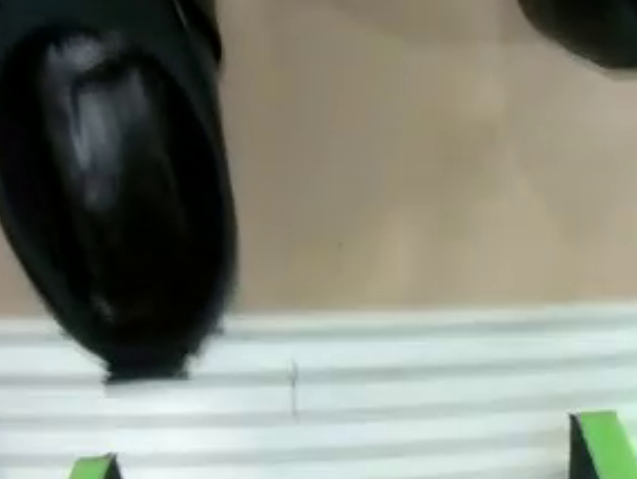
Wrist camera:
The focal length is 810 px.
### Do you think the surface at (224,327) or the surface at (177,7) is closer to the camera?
the surface at (177,7)

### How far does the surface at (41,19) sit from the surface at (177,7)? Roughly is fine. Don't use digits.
thirty-seven millimetres

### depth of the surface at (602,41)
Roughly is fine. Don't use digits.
two hundred fifty-seven millimetres

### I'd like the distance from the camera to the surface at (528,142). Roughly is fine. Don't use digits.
three hundred thirty millimetres

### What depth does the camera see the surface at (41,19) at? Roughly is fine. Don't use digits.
one hundred ninety-one millimetres

